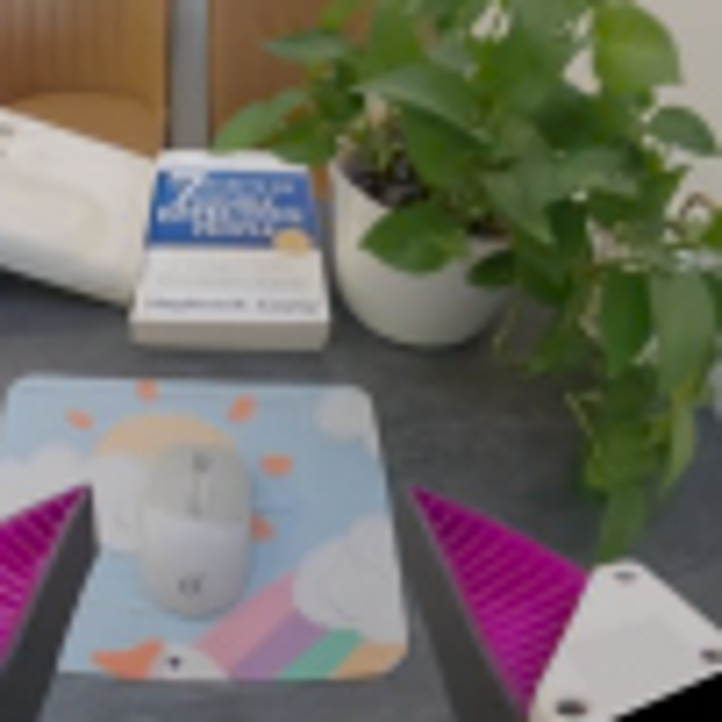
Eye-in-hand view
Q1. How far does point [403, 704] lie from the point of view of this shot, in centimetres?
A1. Maybe 31.5 centimetres.

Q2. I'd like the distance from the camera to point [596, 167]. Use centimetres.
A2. The camera is 27.8 centimetres from point [596, 167].

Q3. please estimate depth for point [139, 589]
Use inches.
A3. It's about 12.8 inches away.

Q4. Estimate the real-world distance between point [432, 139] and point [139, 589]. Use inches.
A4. approx 11.1 inches

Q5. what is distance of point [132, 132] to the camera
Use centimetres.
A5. About 107.2 centimetres.

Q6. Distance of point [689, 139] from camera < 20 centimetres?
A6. No.

